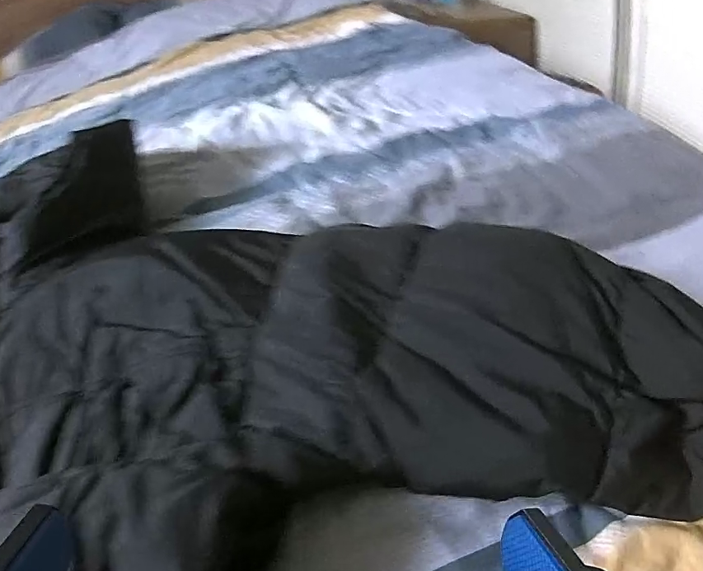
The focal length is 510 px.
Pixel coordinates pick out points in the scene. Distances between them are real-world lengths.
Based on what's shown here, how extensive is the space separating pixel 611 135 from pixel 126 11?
4.918ft

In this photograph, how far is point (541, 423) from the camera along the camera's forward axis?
0.760ft

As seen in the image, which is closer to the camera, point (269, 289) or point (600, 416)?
point (600, 416)

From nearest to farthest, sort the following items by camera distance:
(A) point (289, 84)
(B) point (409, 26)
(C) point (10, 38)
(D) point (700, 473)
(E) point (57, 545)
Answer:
(E) point (57, 545)
(D) point (700, 473)
(A) point (289, 84)
(B) point (409, 26)
(C) point (10, 38)

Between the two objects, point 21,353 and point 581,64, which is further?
point 581,64

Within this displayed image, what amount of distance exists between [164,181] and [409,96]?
36.1 cm

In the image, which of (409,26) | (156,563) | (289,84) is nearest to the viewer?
(156,563)

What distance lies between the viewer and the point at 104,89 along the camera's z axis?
107.7cm

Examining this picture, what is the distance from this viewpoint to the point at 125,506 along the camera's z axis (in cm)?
19.6

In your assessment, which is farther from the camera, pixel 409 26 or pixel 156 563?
pixel 409 26

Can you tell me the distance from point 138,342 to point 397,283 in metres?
0.178

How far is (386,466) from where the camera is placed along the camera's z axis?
23.6cm

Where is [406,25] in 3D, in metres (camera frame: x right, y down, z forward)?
(0.139, -0.594, 1.046)

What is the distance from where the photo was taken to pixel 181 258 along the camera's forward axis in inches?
14.22

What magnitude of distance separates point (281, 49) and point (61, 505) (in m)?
1.032

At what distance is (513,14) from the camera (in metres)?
1.593

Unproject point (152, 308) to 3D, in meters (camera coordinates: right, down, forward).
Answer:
(-0.139, 0.014, 0.337)

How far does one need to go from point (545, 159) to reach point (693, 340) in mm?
307

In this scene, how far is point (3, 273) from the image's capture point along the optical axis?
1.302ft

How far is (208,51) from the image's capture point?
1.142m

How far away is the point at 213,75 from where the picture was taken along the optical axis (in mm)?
947

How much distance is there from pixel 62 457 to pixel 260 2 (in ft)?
4.487

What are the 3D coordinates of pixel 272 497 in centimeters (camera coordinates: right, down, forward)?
(-3.6, 9.9, 22.0)
